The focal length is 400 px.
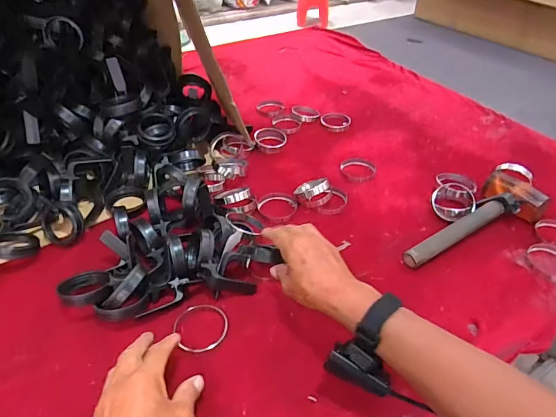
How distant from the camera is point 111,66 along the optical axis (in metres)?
0.716

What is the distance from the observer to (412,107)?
0.925 meters

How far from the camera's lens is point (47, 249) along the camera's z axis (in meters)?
0.626

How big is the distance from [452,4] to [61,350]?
1396 millimetres

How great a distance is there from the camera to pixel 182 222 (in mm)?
670

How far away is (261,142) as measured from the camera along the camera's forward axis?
0.823m

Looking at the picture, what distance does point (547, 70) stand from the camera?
1.034m

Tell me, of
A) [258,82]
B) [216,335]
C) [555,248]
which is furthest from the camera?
[258,82]

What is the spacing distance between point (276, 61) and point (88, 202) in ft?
2.247

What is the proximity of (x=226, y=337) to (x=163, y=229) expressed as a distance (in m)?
0.199

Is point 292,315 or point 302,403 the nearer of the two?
point 302,403

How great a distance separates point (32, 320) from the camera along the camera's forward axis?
1.748 ft

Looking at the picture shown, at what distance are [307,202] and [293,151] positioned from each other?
0.589 feet

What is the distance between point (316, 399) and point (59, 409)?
0.290 m

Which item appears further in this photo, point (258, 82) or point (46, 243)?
point (258, 82)

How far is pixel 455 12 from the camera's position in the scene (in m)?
1.257

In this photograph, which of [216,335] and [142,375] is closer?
[142,375]

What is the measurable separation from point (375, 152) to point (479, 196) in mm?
214

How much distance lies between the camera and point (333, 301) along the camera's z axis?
0.436 meters

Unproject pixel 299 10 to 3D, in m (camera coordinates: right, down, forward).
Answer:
(0.140, -1.279, 2.560)

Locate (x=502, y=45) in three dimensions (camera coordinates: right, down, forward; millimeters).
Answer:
(657, -478, 1157)

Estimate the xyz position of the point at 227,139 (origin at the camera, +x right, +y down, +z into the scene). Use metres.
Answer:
(-0.105, -0.143, 0.815)

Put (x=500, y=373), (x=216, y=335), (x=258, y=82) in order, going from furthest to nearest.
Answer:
(x=258, y=82) > (x=216, y=335) > (x=500, y=373)
